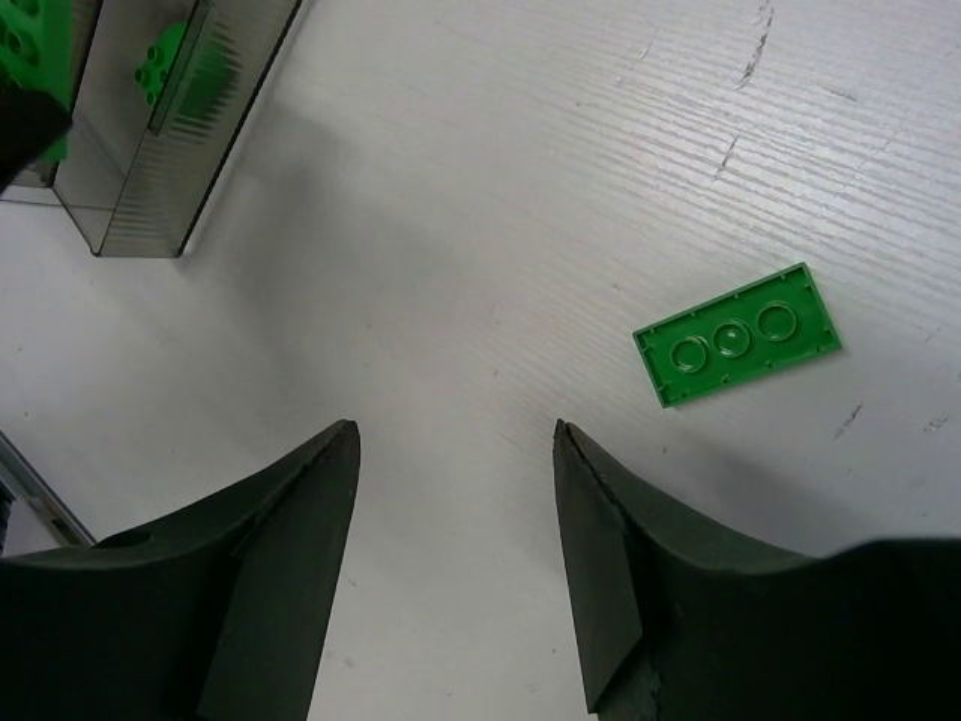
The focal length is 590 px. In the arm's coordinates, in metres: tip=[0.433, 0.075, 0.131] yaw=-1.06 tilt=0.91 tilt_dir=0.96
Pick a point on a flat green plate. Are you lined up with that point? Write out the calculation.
Flat green plate: at (736, 334)
Going straight down, the gripper lands at: (599, 386)
Error right in the picture ≈ 0.054 m
Error up in the picture ≈ 0.024 m
Picture right, in the arm's axes = (cos(yaw), sin(yaw)) = (cos(-1.06), sin(-1.06)) = (0.489, -0.872)
Picture up, in the arm's axes = (-sin(yaw), cos(yaw)) = (0.872, 0.489)
Move = error right · picture right + error up · picture up = 0.054 · (0.489, -0.872) + 0.024 · (0.872, 0.489) = (0.047, -0.035) m
Goal = tip + move = (0.433, 0.075) + (0.047, -0.035) = (0.480, 0.040) m
Length of the move = √(0.047² + (-0.035)²) = 0.059 m
Lined up (within 0.02 m)? 0.059 ≥ 0.02, so no
